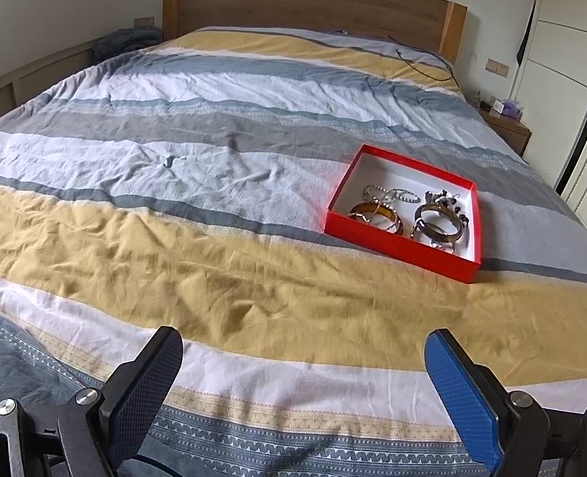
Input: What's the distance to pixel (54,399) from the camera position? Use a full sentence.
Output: From the lens, pixel (54,399) is about 189 mm away.
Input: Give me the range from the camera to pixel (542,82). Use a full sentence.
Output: In this image, the depth of pixel (542,82) is roughly 1277 mm.
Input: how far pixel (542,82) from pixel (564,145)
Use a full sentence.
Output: In the real scene, pixel (542,82) and pixel (564,145) are separated by 462 mm, point to point.
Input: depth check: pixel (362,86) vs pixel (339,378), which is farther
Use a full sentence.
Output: When pixel (362,86) and pixel (339,378) are compared by camera distance, the farther is pixel (362,86).
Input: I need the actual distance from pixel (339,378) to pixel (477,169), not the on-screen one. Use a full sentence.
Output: The distance separating pixel (339,378) and pixel (477,169) is roughly 567 mm.
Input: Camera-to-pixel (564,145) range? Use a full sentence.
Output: Measured from the camera, pixel (564,145) is 1140 mm away.
